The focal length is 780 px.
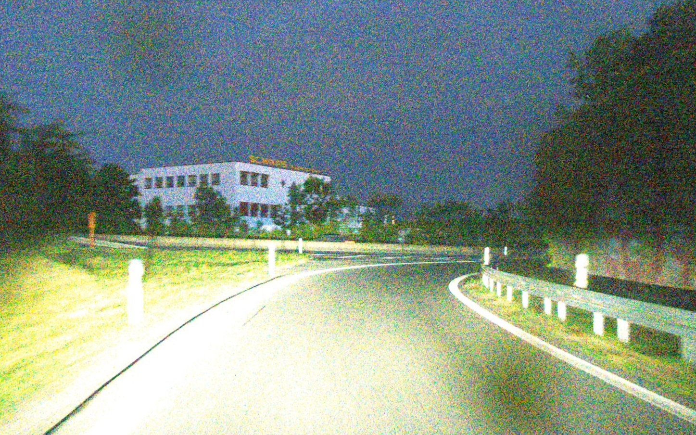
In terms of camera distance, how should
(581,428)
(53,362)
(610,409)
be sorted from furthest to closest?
(53,362), (610,409), (581,428)

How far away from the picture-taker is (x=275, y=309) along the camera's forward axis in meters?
15.2

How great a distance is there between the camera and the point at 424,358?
9785 mm

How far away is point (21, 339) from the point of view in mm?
10719

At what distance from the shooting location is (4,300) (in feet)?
45.0

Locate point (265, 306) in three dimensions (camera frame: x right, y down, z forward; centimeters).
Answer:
(-166, 171, 1565)

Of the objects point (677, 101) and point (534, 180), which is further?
point (534, 180)

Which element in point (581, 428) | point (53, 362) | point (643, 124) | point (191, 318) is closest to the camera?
point (581, 428)

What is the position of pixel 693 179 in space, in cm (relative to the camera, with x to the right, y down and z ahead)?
(569, -60, 1311)

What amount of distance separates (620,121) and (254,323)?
326 inches

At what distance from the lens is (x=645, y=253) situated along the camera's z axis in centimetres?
1513

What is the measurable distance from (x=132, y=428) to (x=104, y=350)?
4.06 meters

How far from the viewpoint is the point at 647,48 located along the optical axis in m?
40.7

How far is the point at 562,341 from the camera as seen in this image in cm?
1226

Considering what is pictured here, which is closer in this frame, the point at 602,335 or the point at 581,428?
the point at 581,428

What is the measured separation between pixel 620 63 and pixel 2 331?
44.3m

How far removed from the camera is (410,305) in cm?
1760

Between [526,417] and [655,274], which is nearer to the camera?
[526,417]

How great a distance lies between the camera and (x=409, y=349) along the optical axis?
10487mm

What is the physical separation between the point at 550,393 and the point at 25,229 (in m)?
14.5

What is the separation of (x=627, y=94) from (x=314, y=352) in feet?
28.9

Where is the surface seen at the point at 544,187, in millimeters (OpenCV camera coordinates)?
(5552, -793, 22334)

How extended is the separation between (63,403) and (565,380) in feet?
17.3
